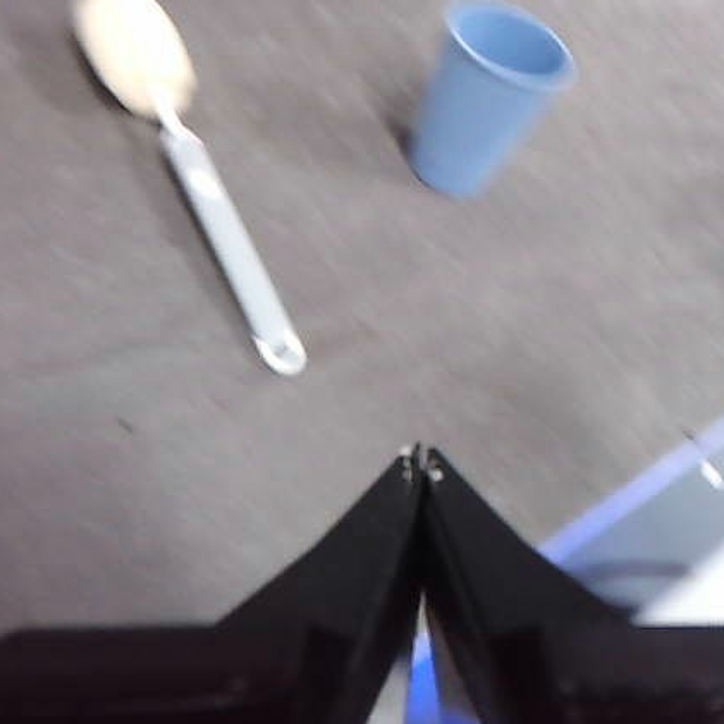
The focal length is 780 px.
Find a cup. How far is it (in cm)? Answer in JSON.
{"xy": [478, 117], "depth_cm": 47.6}
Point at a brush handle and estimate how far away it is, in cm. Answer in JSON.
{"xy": [279, 346], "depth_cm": 39.6}
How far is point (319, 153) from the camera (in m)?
0.506
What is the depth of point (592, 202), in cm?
57.9
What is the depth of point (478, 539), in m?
0.097
